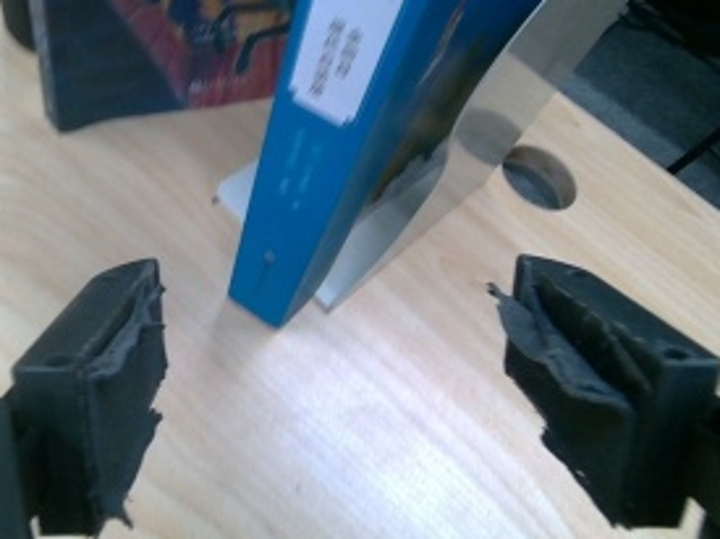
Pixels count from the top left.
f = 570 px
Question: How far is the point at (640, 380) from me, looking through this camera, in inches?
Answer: about 2.9 inches

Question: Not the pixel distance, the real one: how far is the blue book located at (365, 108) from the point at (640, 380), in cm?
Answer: about 9.4 centimetres

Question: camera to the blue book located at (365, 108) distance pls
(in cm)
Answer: about 14.4 centimetres

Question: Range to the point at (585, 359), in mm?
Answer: about 85 millimetres

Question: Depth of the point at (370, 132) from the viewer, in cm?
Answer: about 15.0 centimetres

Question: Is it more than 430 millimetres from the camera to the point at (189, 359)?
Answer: no

